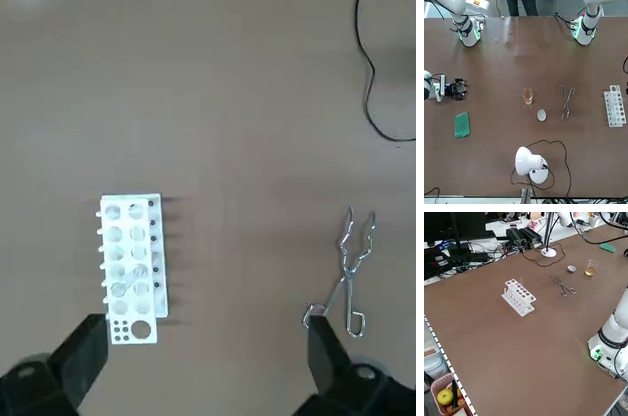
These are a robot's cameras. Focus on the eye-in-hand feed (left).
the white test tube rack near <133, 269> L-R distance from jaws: left 14 centimeters
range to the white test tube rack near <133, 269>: 51 centimeters
